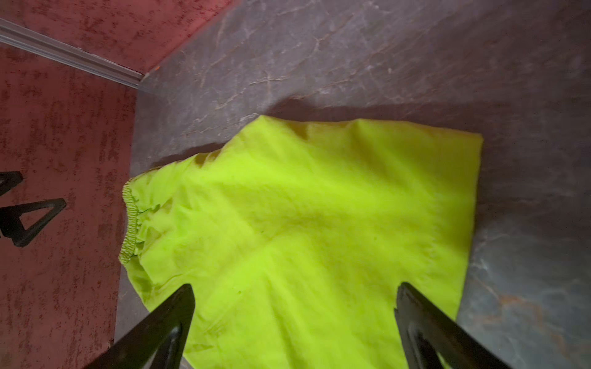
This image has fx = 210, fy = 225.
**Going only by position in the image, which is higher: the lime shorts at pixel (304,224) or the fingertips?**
the lime shorts at pixel (304,224)

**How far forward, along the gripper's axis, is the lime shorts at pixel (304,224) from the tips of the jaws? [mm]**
92 mm

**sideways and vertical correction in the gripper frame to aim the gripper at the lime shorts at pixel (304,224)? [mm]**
right: 13 mm; down: 33 mm

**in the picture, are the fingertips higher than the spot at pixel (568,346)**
yes

